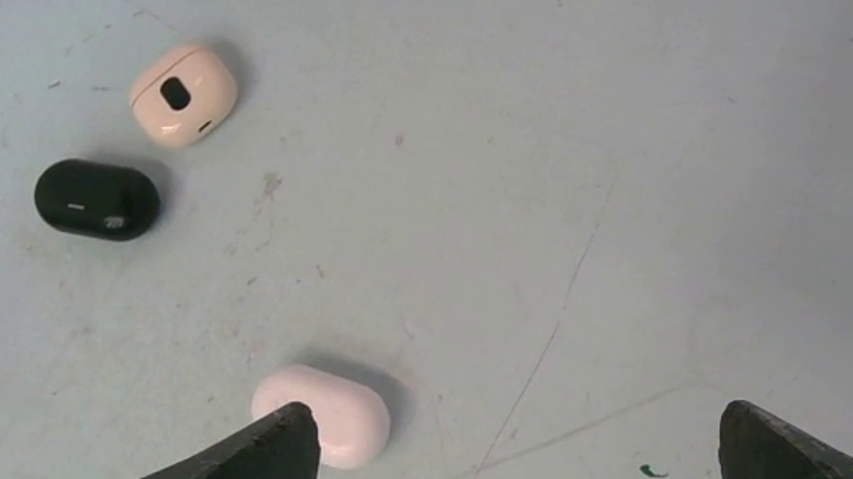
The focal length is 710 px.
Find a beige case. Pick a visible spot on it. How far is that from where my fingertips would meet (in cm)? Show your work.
Where the fingertips would meet: pixel (514, 417), depth ≈ 14.9 cm
Beige case: pixel (175, 120), depth ≈ 35.8 cm
Forward = object depth - fingertip depth = 35.8 - 14.9 = 20.9 cm
Right of the fingertips ≈ -17.3 cm
Down from the fingertips ≈ -12.5 cm
Distance = √(forward² + right² + down²) = √(20.9² + (-17.3)² + (-12.5)²) = 29.9 cm
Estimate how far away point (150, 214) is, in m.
0.364
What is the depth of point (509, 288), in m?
0.339
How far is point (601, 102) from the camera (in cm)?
34.6
